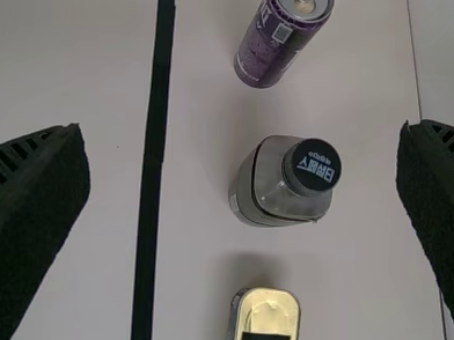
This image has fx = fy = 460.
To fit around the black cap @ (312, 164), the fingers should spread 4.1 centimeters.
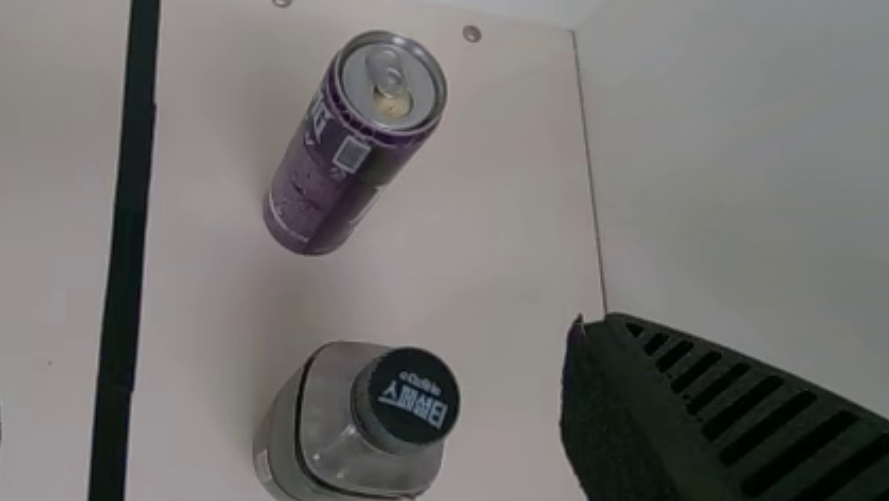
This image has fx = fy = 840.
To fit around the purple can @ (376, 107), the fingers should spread 5.0 centimeters.
